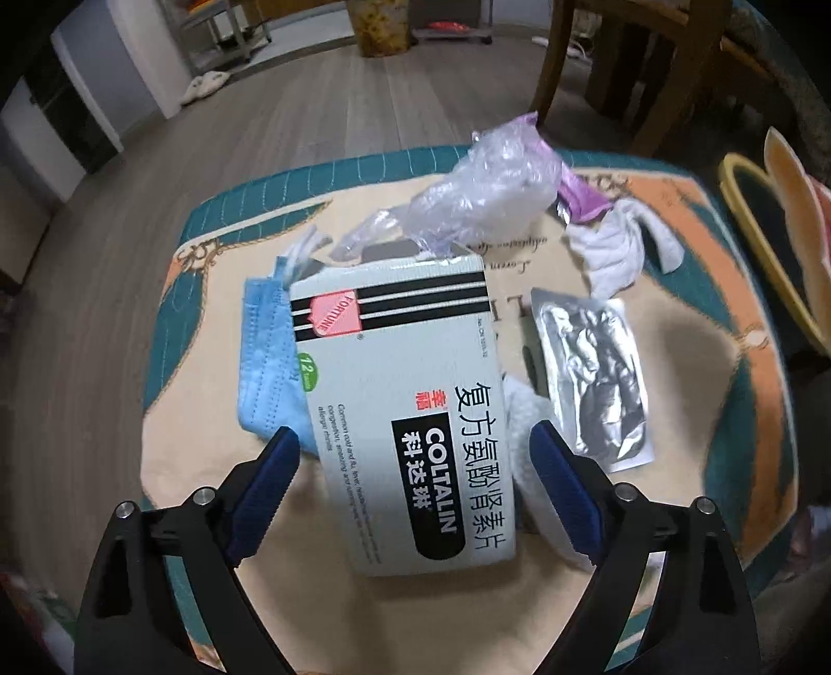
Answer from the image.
Suppose the lens faces north horizontally: is the blue face mask more to the west or east of the image centre? West.
In a left-right mirrored copy of this photo, which side shows the blue face mask, left or right? Right.
